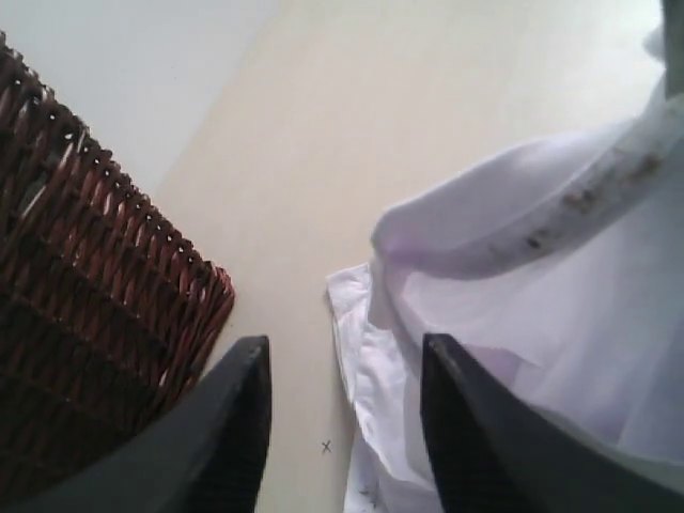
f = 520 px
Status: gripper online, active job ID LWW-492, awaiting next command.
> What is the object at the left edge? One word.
Basket
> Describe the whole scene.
A dark brown wicker basket is on the left, beside a pale beige surface. White fabric, partly blurred, lies crumpled on the right. Two black gripper fingers reach in from the bottom.
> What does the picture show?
Two black gripper fingers are over a pale surface, with a brown wicker basket on the left and white fabric on the right.
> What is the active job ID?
The active job ID is LWW-492.
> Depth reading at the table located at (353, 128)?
590 millimeters
